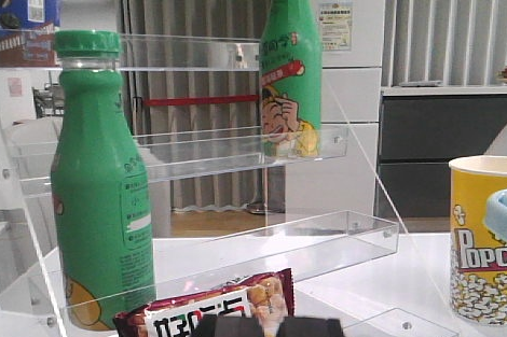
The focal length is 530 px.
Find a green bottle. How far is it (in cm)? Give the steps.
Position in the image: (101, 205)
Edge pixels: (52, 183), (145, 174)
Span in the image = √((145 - 52)² + (183 - 174)²) = 93 px
True span ≈ 6.1 cm
Depth = focal length · true span / span in the image = 530 · 6.1 / 93 = 34.8 cm
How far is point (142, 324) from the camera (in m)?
0.346
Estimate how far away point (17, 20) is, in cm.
43.6
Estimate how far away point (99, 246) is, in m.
0.362
